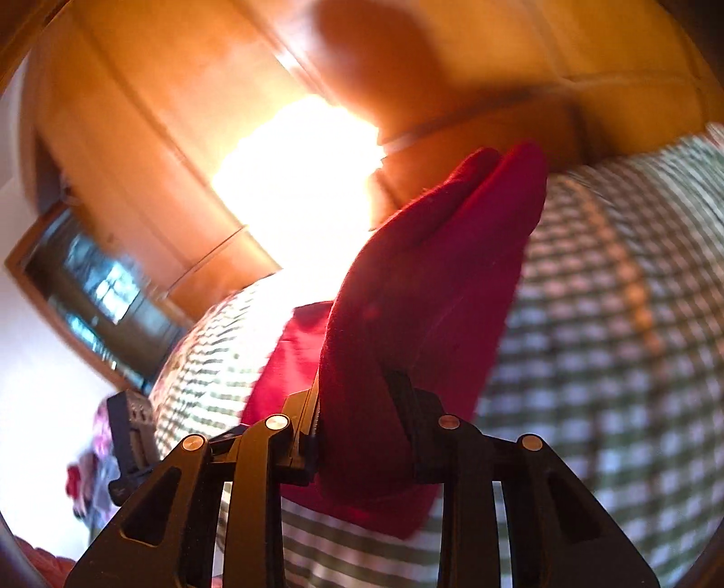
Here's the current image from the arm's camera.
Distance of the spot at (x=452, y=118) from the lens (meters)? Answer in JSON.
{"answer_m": 0.375}

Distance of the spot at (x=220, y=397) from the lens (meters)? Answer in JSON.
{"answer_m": 0.472}

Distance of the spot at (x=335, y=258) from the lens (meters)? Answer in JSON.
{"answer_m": 0.531}

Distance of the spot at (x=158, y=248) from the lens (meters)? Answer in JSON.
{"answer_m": 0.783}

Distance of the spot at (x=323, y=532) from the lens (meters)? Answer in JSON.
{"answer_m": 0.181}

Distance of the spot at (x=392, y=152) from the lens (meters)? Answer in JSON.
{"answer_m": 0.449}

